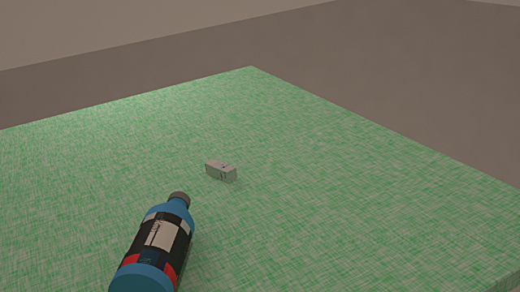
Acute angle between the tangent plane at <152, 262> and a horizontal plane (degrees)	27
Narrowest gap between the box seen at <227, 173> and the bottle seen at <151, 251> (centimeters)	9.6
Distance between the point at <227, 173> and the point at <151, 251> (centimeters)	23.6
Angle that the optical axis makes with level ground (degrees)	27
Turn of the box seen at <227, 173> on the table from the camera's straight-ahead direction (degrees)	45
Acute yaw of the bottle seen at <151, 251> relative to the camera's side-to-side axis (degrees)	85
